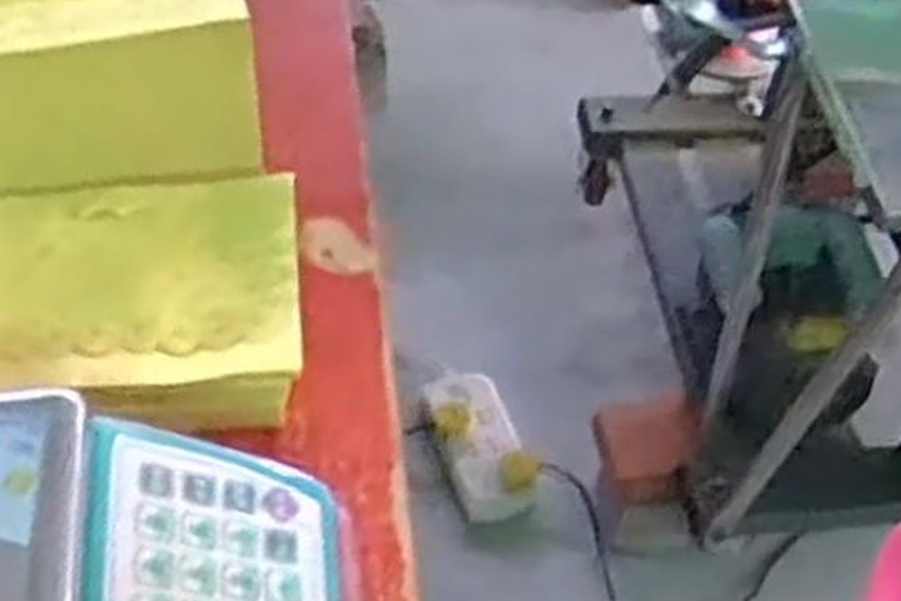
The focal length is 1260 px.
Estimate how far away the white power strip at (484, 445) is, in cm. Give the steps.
Endpoints: (447, 372), (510, 518)
Physical size ≈ 20.4 cm
Size in the image = √((510 − 447)² + (518 − 372)²) = 159 px
Distance = focal length × physical size ÷ size in the image = 1260 × 20.4 ÷ 159 = 161.7 cm
